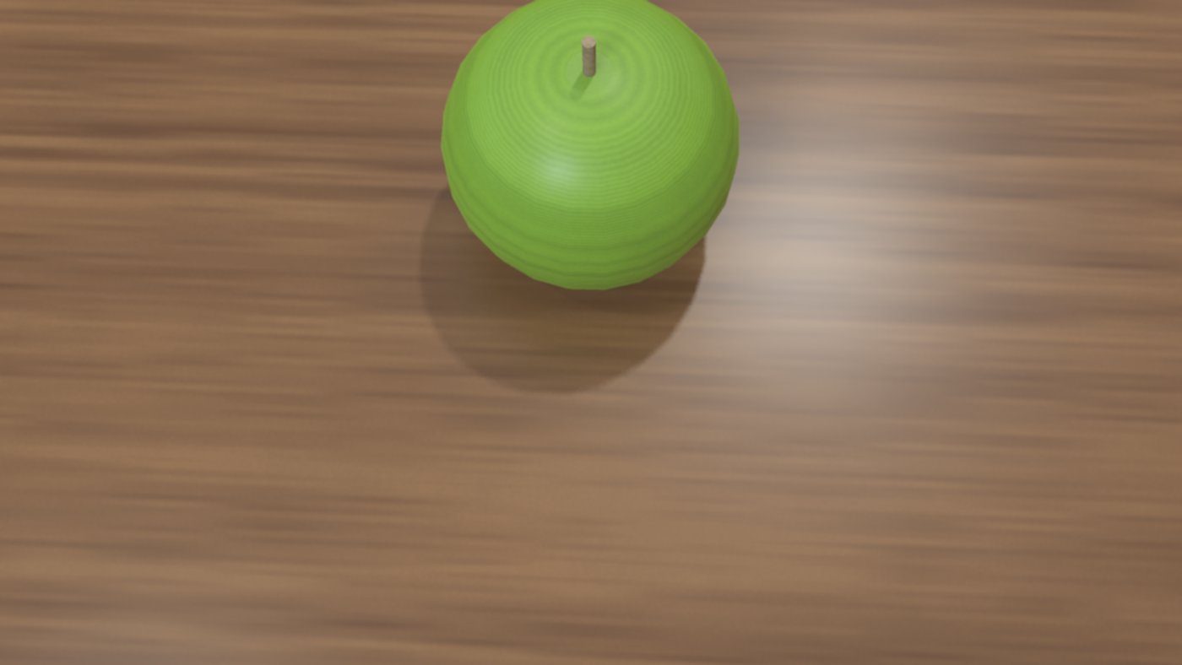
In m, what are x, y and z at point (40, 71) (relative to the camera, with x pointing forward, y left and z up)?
(0.304, 0.129, 0.061)

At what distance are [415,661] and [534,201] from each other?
95 millimetres

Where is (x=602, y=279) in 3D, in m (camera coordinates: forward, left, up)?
(0.257, -0.002, 0.010)

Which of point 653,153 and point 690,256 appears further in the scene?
point 690,256

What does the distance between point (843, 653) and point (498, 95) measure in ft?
0.42

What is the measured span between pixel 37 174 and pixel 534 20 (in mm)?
127

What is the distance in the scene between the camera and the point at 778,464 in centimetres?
27.2

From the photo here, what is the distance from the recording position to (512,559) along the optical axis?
26.6 cm

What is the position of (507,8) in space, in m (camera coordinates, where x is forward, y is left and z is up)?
(0.309, 0.020, 0.077)

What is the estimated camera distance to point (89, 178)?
29.5 centimetres

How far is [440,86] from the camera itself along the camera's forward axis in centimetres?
30.2

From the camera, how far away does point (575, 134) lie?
0.779 feet

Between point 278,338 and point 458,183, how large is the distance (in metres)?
0.06

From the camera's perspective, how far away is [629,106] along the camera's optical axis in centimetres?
23.9

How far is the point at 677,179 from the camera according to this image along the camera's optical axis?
9.57 inches

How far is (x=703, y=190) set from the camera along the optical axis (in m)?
0.25

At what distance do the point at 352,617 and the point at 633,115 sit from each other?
0.12m

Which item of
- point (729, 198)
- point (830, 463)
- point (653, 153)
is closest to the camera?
point (653, 153)

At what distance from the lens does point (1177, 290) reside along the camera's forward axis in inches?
11.19

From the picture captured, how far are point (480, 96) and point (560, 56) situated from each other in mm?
17

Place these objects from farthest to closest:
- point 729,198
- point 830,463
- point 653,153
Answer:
1. point 729,198
2. point 830,463
3. point 653,153
